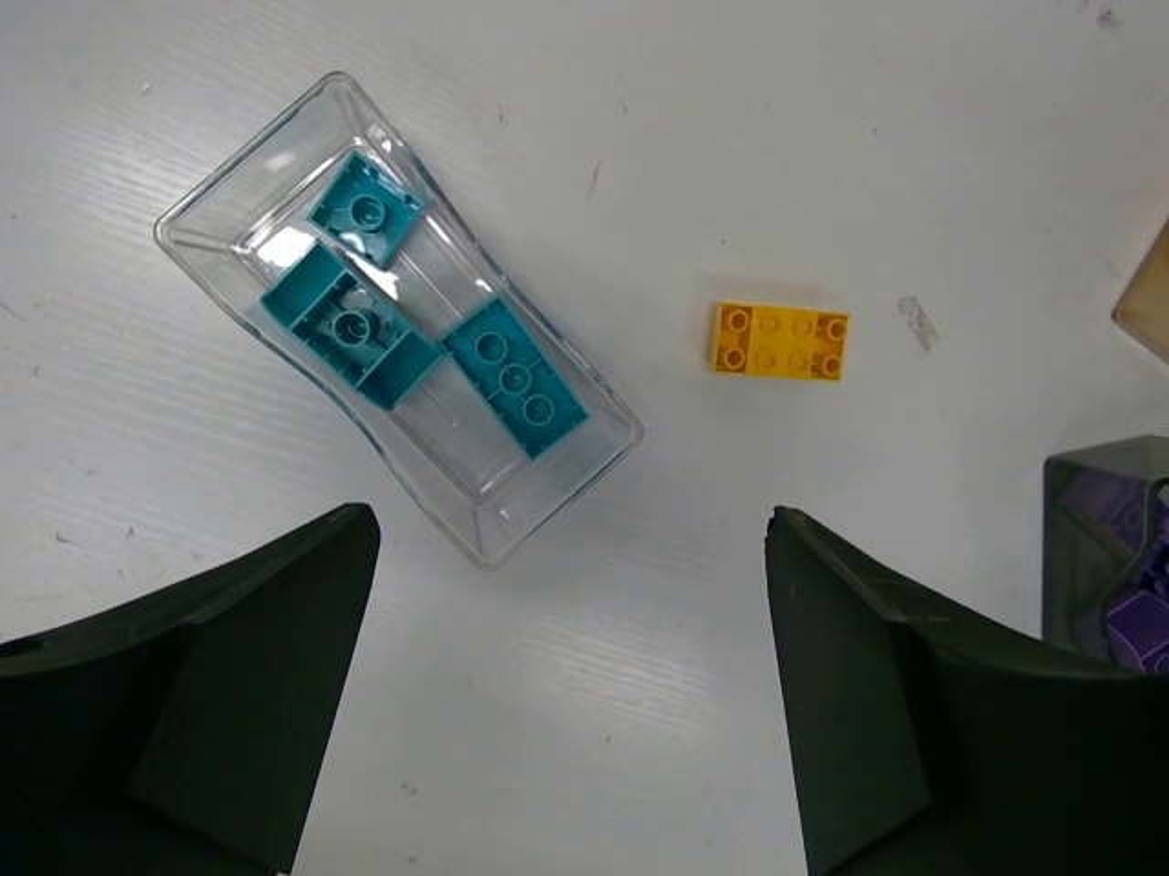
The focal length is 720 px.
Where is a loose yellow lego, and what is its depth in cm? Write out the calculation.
Location: (782, 338)
Opposite edges: (775, 379), (781, 308)
Span in the image = sqrt((781 - 775)^2 + (379 - 308)^2) = 71 px
Real span ≈ 3.1 cm
Depth = focal length * real span / span in the image = 720 * 3.1 / 71 = 31.4 cm
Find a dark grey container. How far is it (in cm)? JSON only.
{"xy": [1096, 493], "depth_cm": 36.7}
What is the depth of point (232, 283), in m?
0.284
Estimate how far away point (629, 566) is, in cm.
34.4
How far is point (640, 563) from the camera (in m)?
0.345
